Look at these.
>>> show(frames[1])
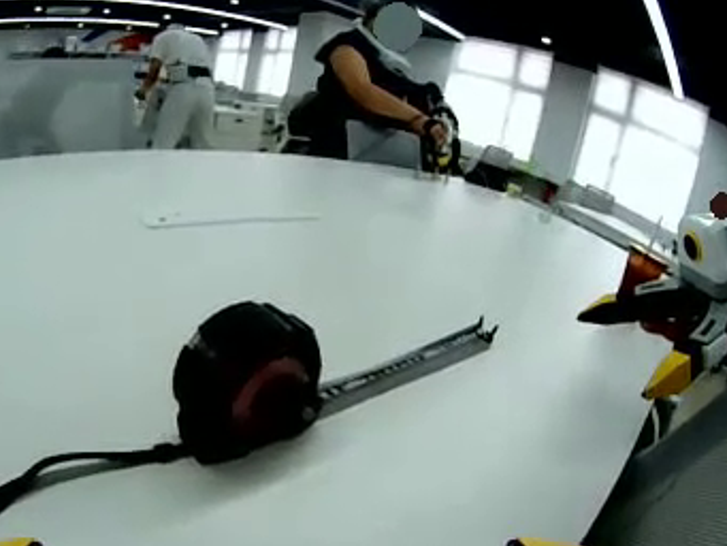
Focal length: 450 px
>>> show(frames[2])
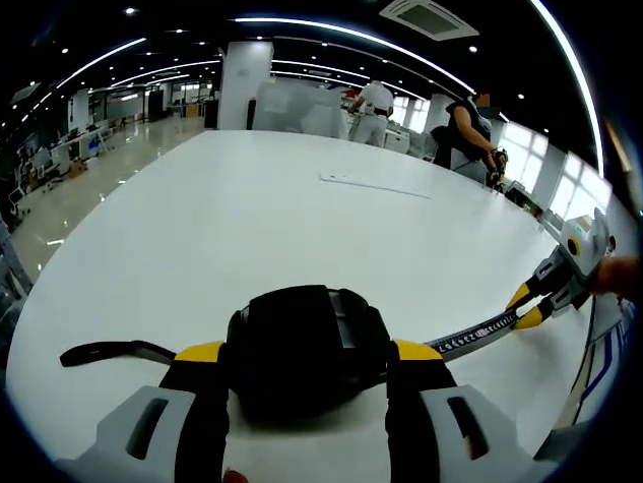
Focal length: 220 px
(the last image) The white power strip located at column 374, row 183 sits 50.3 cm from the camera.
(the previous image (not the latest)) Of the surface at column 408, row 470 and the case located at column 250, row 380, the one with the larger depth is the surface at column 408, row 470.
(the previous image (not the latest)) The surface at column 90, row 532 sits 16.2 cm from the camera.
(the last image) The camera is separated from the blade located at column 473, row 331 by 17.4 cm.
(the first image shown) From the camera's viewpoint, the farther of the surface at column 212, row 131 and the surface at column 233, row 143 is the surface at column 233, row 143.
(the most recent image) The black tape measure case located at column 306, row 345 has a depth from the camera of 7.7 cm.
